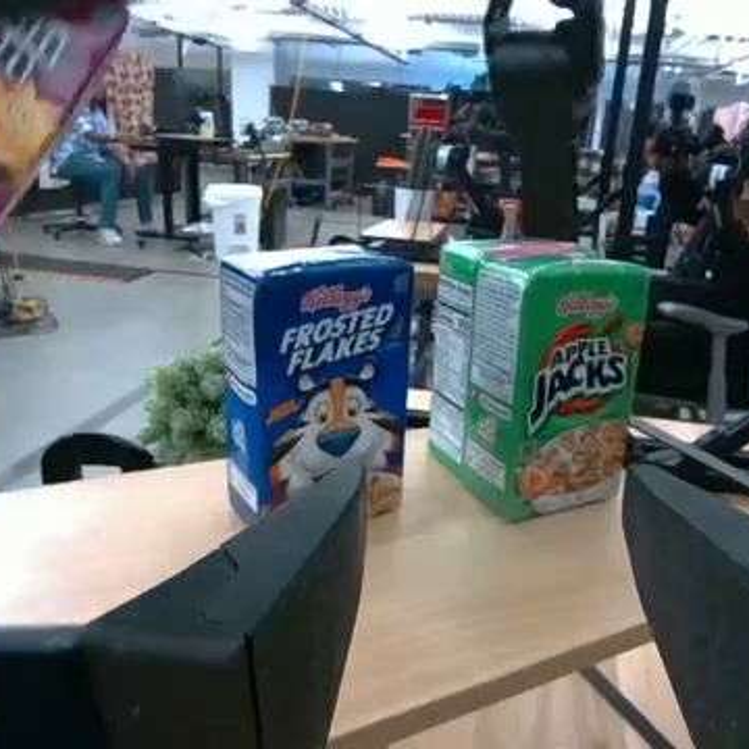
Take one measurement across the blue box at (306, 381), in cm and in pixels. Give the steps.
Physical size ≈ 8.0 cm
Edge pixels: (228, 385), (409, 378)
Size in the image = √((409 − 228)² + (385 − 378)²) = 181 px
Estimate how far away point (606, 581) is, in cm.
29.3
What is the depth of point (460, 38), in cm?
488.1
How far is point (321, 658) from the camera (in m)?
0.079
